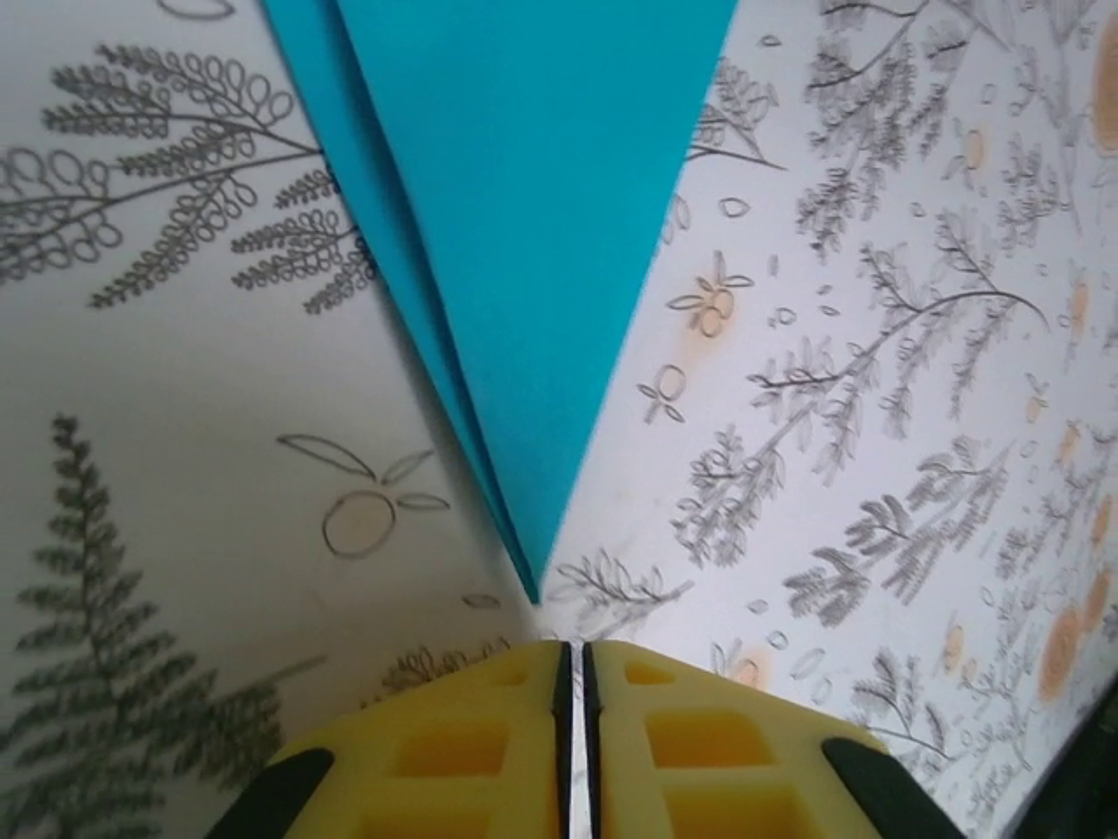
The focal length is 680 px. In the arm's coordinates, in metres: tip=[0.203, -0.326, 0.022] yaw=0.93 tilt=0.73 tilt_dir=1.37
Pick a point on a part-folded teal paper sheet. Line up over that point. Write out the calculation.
Part-folded teal paper sheet: pixel (507, 138)
Where the gripper would land: (545, 649)
Gap right in the image: about -0.006 m
Gap up in the image: about 0.069 m
Image right, in the arm's axes = (cos(yaw), sin(yaw)) = (cos(0.93), sin(0.93)) = (0.598, 0.802)
Image up, in the arm's axes = (-sin(yaw), cos(yaw)) = (-0.802, 0.598)
Move = gap right * image right + gap up * image up = -0.006 * (0.598, 0.802) + 0.069 * (-0.802, 0.598) = (-0.059, 0.036) m
New position = tip + move = (0.203, -0.326) + (-0.059, 0.036) = (0.144, -0.290) m
Distance to move = sqrt((-0.059)^2 + 0.036^2) = 0.069 m
Lined up already (within 0.02 m)? 0.069 >= 0.02, so no
